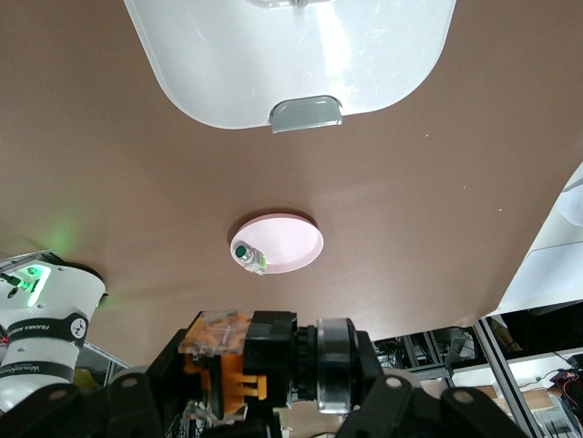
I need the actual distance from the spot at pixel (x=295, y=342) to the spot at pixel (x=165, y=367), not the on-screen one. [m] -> Best guess: 0.047 m.
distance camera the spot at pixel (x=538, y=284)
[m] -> It's roughly 1.031 m from the lens.
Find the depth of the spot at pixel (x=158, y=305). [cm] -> Roughly 85.4 cm.
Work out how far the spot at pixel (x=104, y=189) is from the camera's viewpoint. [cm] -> 55.8 cm.
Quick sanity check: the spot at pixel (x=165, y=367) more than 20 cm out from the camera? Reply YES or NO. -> NO
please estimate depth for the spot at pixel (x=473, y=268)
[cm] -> 89.4 cm.
